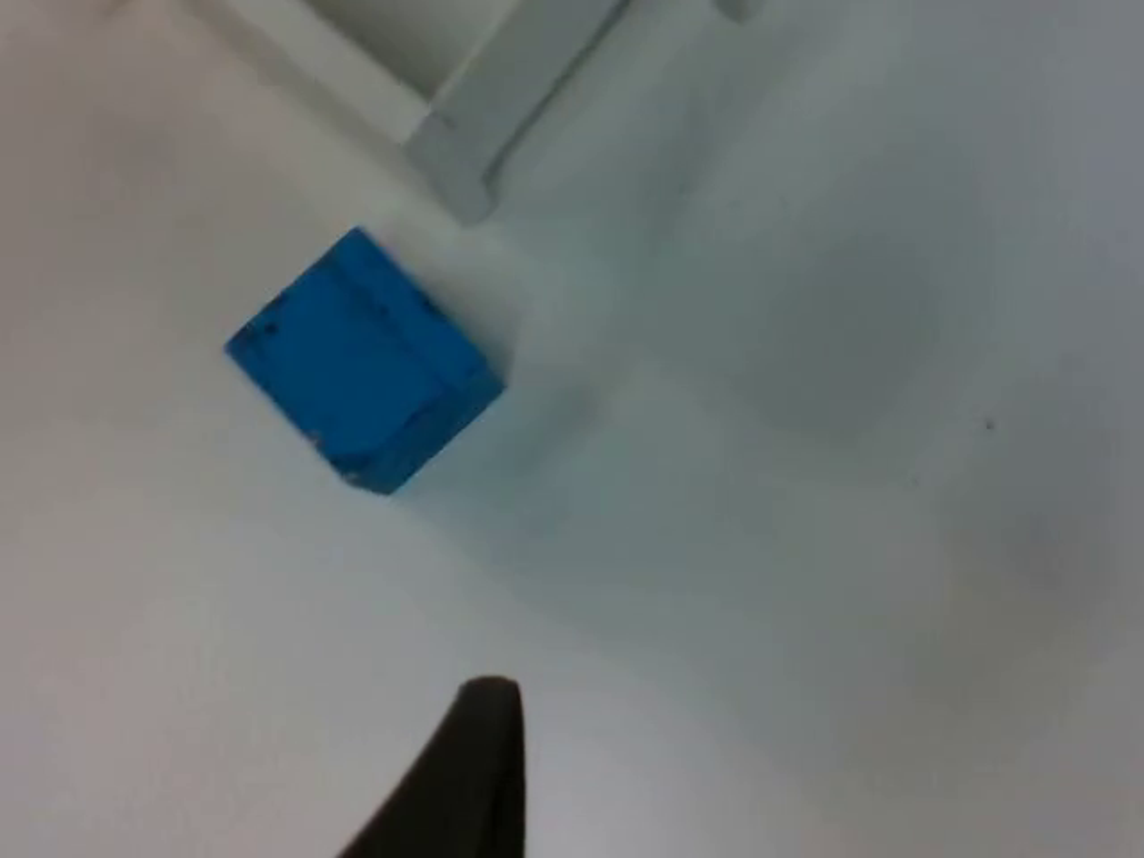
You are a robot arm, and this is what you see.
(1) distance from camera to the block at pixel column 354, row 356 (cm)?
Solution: Roughly 28.3 cm.
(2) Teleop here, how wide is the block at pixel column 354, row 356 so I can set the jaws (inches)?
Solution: Roughly 2.5 in.
